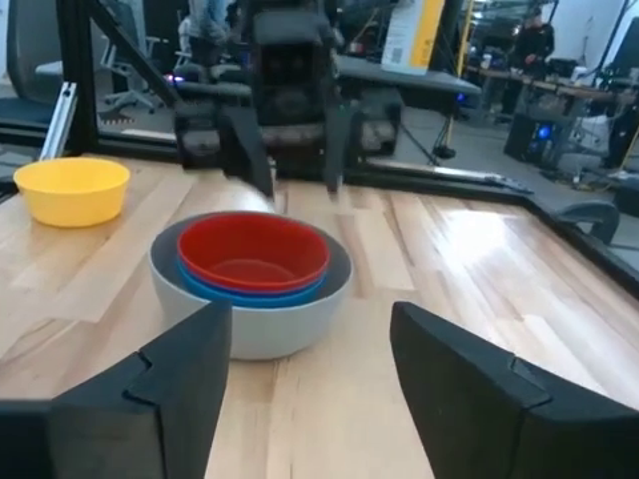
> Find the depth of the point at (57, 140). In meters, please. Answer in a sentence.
The point at (57, 140) appears at a camera distance of 0.594 meters.
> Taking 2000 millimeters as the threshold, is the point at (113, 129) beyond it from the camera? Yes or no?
No.
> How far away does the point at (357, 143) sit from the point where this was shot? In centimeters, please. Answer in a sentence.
The point at (357, 143) sits 34.6 centimeters from the camera.
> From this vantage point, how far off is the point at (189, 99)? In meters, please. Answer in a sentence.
In camera coordinates, the point at (189, 99) has a depth of 1.048 meters.
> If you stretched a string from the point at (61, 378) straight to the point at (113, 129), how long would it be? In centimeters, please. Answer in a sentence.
As the crow flies, the point at (61, 378) to the point at (113, 129) is 58.9 centimeters.
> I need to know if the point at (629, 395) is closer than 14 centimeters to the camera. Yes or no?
No.
